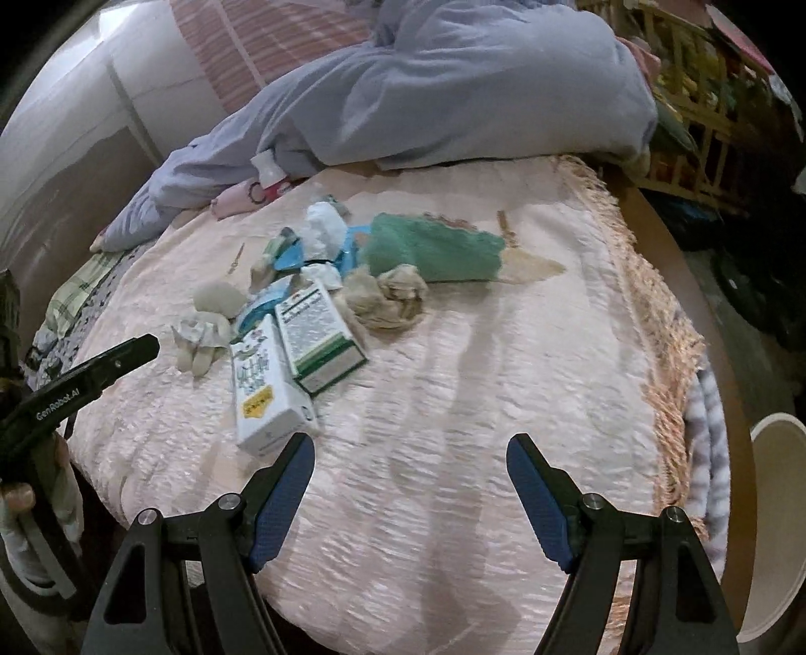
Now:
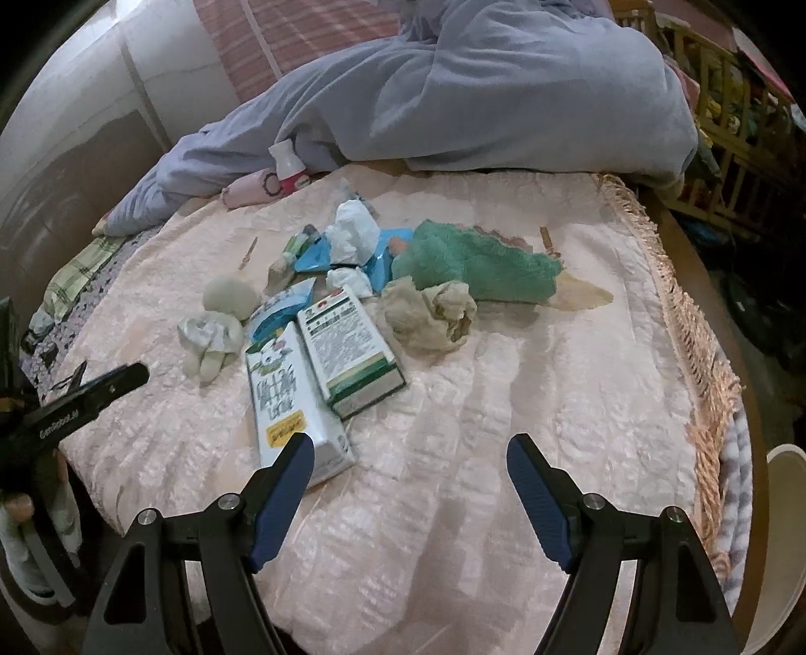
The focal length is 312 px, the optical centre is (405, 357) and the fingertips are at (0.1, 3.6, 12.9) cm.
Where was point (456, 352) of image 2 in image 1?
[412, 330]
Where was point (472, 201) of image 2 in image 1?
[434, 193]
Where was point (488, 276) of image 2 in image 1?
[438, 258]
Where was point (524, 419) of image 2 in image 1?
[469, 383]
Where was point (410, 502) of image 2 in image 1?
[365, 464]
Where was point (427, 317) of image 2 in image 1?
[380, 299]
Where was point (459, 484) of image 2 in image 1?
[408, 446]
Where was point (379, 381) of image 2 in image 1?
[340, 357]
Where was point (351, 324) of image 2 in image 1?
[318, 311]
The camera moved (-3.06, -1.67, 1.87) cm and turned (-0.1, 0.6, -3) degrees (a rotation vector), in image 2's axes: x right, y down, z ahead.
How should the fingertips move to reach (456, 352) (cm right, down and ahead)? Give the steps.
In image 1: (412, 330)
Lens distortion: small
Without the rotation = (412, 330) rotated by (0.1, -0.6, 3) degrees = (410, 330)
Disparity in x = 410 − 456 = -46 px
Pixels from centre = 410 − 405 = 5 px
Depth = (focal length × move right − pixels from centre × move ahead) ÷ disparity = (312 × (-3.06) − 5 × 1.87) ÷ (-46) = (-954.72 − 9.35) ÷ (-46) = -964.07 ÷ (-46) = 21.0 cm
Right of the camera = (x − centre x) × depth ÷ focal length = (456 − 405) × 21.0 ÷ 312 = 3.4 cm
Down from the camera = (y − centre y) × depth ÷ focal length = (352 − 357) × 21.0 ÷ 312 = -0.3 cm
Offset = (right, down, depth) − fingertips = (3.4, -0.3, 21.0) − (0.1, 3.6, 12.9) = (3.3, -3.9, 8.1) cm
Between the fingers? no
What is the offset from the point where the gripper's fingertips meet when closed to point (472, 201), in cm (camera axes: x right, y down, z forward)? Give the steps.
In image 1: (434, 193)
Lens distortion: too large to triangulate
Depth ≈ 28.9 cm
Right of the camera ≈ 7.0 cm
Down from the camera ≈ -16.2 cm
Offset = (right, down, depth) − fingertips = (7.0, -16.2, 28.9) − (0.1, 3.6, 12.9) = (6.9, -19.8, 16.0) cm
Between the fingers? no
